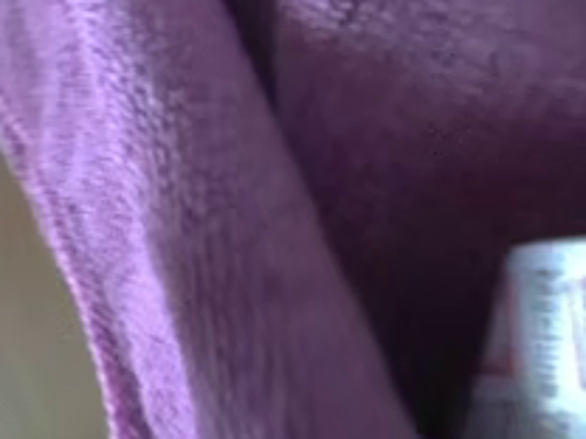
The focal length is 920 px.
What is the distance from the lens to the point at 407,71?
0.314 ft

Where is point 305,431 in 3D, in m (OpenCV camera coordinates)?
(0.001, 0.018, 0.085)

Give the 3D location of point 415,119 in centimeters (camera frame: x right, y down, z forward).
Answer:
(1.1, -1.0, 9.6)

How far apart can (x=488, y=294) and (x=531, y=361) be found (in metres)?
0.012

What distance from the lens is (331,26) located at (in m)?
0.101

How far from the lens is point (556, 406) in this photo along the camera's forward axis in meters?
0.082

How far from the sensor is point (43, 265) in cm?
23.2

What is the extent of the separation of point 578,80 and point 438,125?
0.050 feet

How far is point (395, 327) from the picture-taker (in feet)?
0.346

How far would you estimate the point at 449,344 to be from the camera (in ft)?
0.328

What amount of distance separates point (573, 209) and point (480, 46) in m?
0.016

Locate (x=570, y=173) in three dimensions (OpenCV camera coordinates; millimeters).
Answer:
(22, -4, 85)

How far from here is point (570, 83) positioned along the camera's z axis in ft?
0.273

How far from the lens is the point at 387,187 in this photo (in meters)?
0.101

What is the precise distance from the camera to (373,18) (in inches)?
3.82
